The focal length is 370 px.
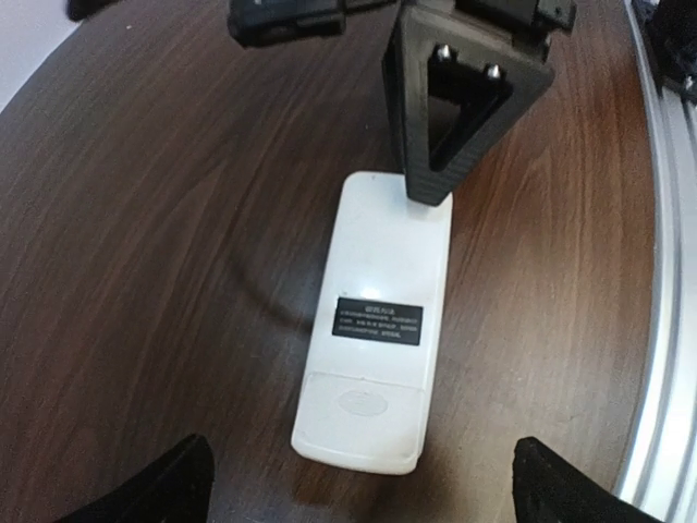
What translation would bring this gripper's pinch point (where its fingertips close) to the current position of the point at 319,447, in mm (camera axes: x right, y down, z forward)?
(-16, 16, 40)

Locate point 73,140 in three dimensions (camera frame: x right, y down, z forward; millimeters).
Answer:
(-249, -116, 241)

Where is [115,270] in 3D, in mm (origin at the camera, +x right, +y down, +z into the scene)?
(-147, -1, 190)

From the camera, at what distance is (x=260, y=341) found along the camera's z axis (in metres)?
0.170

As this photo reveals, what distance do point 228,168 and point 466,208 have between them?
14.2cm

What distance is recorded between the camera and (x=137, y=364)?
0.555 ft

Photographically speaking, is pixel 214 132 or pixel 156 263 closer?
pixel 156 263

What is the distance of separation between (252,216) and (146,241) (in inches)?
2.75

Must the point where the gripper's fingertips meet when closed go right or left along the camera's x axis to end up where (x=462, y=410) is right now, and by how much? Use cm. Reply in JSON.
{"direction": "right", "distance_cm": 4.6}

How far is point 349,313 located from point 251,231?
77 mm

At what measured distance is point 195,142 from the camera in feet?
0.723

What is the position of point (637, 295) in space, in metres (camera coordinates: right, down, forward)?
(0.157, 0.013, 0.165)

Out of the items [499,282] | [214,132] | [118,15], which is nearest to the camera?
[499,282]

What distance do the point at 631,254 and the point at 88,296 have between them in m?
0.328

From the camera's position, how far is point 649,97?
22.1 centimetres

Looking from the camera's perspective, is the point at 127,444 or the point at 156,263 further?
the point at 156,263

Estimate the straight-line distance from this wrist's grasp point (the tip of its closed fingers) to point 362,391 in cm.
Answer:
4.8

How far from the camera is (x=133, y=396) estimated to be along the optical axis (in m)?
0.163

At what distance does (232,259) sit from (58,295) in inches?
5.29

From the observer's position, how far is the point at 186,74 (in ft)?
0.824

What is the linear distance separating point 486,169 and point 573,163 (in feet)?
0.204

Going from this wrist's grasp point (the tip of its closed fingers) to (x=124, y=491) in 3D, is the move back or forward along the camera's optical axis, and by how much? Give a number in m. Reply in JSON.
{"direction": "back", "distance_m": 0.034}

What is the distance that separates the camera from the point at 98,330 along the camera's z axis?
17.7cm

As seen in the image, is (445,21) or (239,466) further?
(239,466)

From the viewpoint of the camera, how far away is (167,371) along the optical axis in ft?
0.549

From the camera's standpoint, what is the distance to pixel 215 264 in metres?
0.187

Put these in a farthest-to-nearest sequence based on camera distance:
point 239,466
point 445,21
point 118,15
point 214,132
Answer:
1. point 118,15
2. point 214,132
3. point 239,466
4. point 445,21
